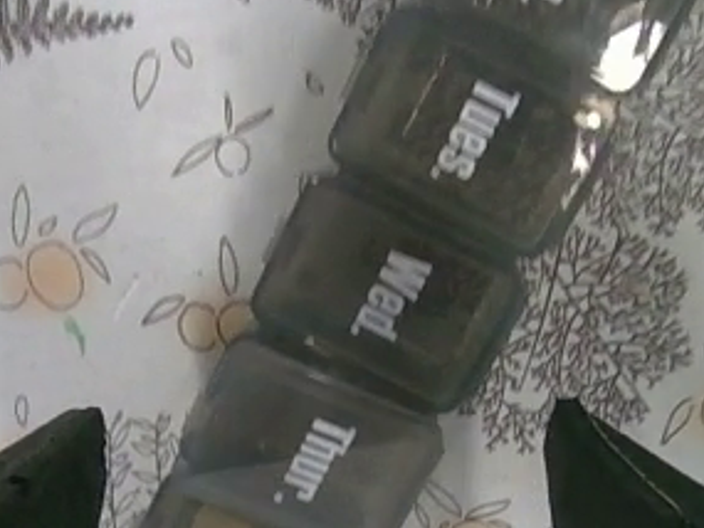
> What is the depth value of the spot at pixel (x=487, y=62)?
The spot at pixel (x=487, y=62) appears at a camera distance of 14 centimetres.
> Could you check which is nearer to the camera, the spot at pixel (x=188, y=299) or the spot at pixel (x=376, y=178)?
Between the spot at pixel (x=188, y=299) and the spot at pixel (x=376, y=178), the one closer to the camera is the spot at pixel (x=376, y=178).
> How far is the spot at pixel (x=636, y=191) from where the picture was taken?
Seen from the camera, the spot at pixel (x=636, y=191) lies at a depth of 17 centimetres.
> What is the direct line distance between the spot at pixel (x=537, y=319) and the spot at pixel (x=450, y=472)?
The straight-line distance between the spot at pixel (x=537, y=319) and the spot at pixel (x=450, y=472) is 3 centimetres.
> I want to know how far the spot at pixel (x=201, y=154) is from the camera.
The spot at pixel (x=201, y=154) has a depth from the camera of 18 centimetres.
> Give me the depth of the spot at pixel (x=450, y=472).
The depth of the spot at pixel (x=450, y=472) is 18 centimetres.
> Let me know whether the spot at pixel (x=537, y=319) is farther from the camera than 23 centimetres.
No.
